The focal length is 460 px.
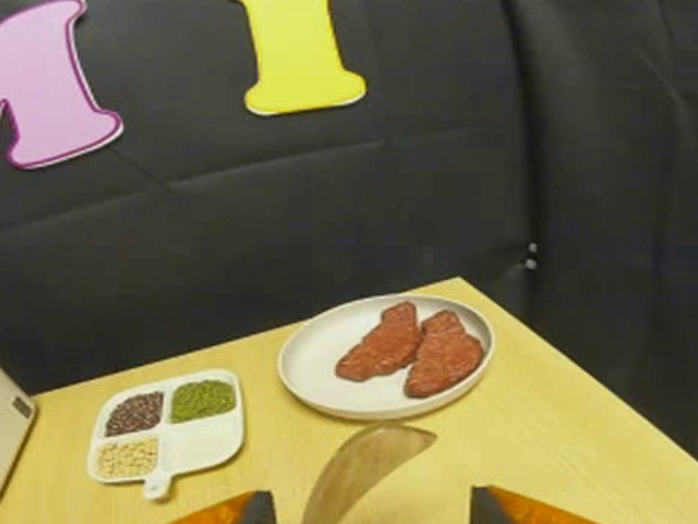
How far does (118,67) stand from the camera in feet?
1.383

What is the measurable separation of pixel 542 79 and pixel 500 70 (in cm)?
8.3

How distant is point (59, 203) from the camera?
460 millimetres

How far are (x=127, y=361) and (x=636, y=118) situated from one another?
832mm

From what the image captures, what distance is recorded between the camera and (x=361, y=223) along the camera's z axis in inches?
23.92

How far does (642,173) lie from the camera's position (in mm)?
566

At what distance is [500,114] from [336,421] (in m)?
0.536

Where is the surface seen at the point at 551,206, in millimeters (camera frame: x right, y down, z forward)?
(321, -113, 681)

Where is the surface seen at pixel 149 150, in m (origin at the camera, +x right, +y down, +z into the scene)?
(-0.229, -0.157, 0.480)

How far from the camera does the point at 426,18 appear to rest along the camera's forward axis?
515mm

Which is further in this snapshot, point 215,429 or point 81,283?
point 81,283

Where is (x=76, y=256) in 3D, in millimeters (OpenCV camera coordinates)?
(-335, -24, 491)

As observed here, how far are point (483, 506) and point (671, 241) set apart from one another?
0.634 meters

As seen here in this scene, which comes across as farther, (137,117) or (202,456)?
(137,117)

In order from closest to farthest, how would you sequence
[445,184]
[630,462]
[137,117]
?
1. [630,462]
2. [137,117]
3. [445,184]

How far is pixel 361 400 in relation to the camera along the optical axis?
13.46 inches

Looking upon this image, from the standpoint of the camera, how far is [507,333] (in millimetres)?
406

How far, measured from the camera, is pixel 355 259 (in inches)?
24.48

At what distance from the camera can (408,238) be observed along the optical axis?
2.101ft

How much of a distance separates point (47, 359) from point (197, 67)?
466 mm

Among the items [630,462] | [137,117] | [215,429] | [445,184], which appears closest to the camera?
[630,462]

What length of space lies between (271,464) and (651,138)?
2.240 feet

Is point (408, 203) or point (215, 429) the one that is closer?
point (215, 429)
